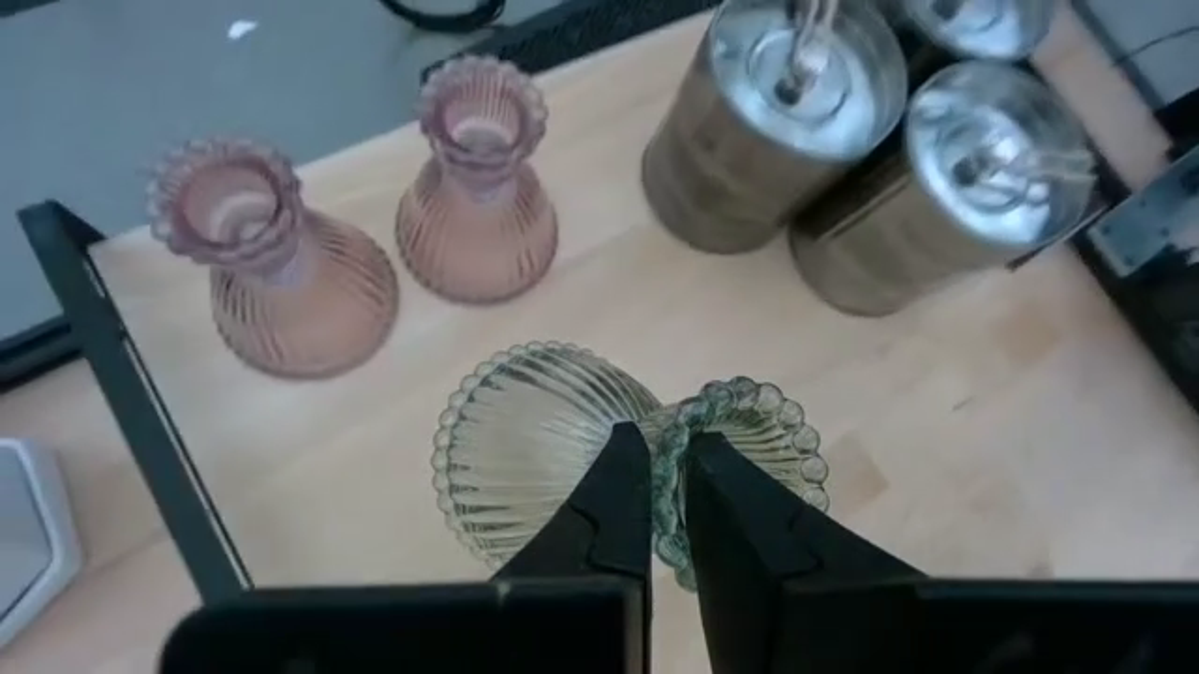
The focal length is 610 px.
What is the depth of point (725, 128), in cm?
21.1
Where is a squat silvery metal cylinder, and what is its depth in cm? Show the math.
Position in the image: (752, 148)
Edges: (703, 42), (829, 183)
Apparent span = √((829 - 703)² + (183 - 42)²) = 189 px
Physical span ≈ 6.7 cm
Distance from the camera = focal length × physical span / apparent span = 610 × 6.7 / 189 = 21.6 cm
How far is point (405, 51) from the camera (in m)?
1.376
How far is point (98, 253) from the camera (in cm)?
23.1
